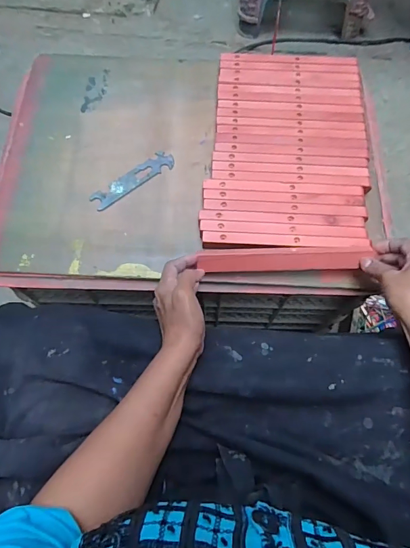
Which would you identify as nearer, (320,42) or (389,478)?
(389,478)

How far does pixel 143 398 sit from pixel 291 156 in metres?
0.390

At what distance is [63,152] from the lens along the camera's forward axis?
58.0cm

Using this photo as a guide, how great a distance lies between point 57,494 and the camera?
1.014 ft

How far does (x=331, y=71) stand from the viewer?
0.610 meters

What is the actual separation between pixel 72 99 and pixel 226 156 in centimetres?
27.8

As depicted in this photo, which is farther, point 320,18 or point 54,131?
point 320,18

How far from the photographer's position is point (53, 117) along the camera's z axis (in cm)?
60.2

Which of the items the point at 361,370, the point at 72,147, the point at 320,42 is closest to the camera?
the point at 361,370

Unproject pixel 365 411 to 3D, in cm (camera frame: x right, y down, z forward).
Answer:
(16.8, 14.3, 40.2)

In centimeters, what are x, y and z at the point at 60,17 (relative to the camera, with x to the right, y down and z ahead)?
(-43.8, -77.9, 114.4)

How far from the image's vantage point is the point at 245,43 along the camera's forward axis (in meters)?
1.088

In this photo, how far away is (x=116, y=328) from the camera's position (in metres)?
0.424

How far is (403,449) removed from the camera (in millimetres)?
379

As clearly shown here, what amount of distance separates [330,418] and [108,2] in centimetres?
128.3

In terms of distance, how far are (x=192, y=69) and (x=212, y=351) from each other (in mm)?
491

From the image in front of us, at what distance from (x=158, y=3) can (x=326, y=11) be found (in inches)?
19.90

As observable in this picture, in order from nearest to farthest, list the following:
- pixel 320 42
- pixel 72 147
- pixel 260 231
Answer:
pixel 260 231
pixel 72 147
pixel 320 42

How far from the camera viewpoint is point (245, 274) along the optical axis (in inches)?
20.02

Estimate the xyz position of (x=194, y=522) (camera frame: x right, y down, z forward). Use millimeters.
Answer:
(-6, 147, 230)

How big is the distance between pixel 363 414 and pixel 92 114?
57.2 centimetres

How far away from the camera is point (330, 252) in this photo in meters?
0.502

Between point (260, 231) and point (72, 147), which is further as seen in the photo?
point (72, 147)
